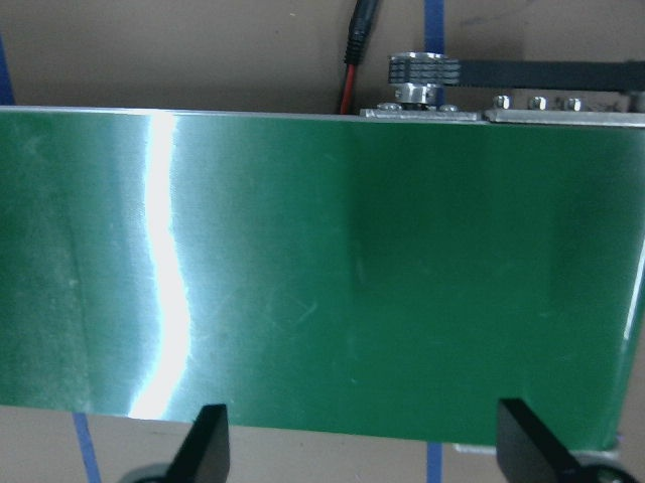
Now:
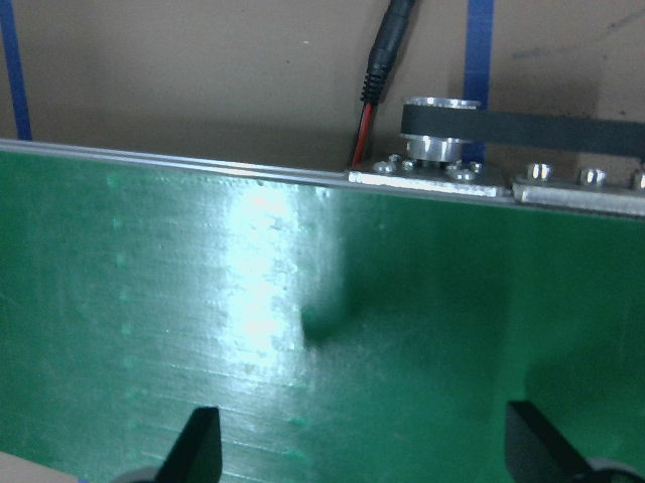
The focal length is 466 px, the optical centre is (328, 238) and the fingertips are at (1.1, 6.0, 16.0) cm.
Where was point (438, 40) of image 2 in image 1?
[403, 11]
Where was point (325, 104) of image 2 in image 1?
[311, 67]
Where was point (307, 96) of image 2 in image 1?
[297, 60]
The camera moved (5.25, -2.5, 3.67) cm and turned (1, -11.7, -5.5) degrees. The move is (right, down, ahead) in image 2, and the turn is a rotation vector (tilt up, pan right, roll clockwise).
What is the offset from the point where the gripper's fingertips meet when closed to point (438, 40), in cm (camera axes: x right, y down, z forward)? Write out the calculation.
Same point in image 1: (403, 11)
Lens distortion: small
Without the rotation = (403, 11) rotated by (-1, 11.7, 5.5) degrees = (527, 21)
Shift in x = 527 - 438 = 89 px
Pixels from centre = 527 - 328 = 199 px
Depth = (focal length × move right - pixels from centre × move ahead) / shift = (466 × 5.25 - 199 × 3.67) / 89 = (2446.5 - 730.33) / 89 = 1716.17 / 89 = 19.3 cm
Right of the camera = (x - centre x) × depth / focal length = (438 - 328) × 19.3 / 466 = 4.6 cm
Down from the camera = (y - centre y) × depth / focal length = (40 - 238) × 19.3 / 466 = -8.2 cm
From the fingertips = (right, down, depth) - fingertips = (4.6, -8.2, 19.3) - (1.1, 6.0, 16.0) = (3.5, -14.2, 3.3) cm
Is that point where the fingertips would close? no
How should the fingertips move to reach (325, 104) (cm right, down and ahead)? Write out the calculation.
Same point in image 1: (311, 67)
Lens distortion: small
Without the rotation = (311, 67) rotated by (-1, 11.7, 5.5) degrees = (423, 77)
Shift in x = 423 - 325 = 98 px
Pixels from centre = 423 - 328 = 95 px
Depth = (focal length × move right - pixels from centre × move ahead) / shift = (466 × 5.25 - 95 × 3.67) / 98 = (2446.5 - 348.65) / 98 = 2097.85 / 98 = 21.4 cm
Right of the camera = (x - centre x) × depth / focal length = (325 - 328) × 21.4 / 466 = -0.1 cm
Down from the camera = (y - centre y) × depth / focal length = (104 - 238) × 21.4 / 466 = -6.2 cm
From the fingertips = (right, down, depth) - fingertips = (-0.1, -6.2, 21.4) - (1.1, 6.0, 16.0) = (-1.2, -12.2, 5.4) cm
Is that point where the fingertips would close? no
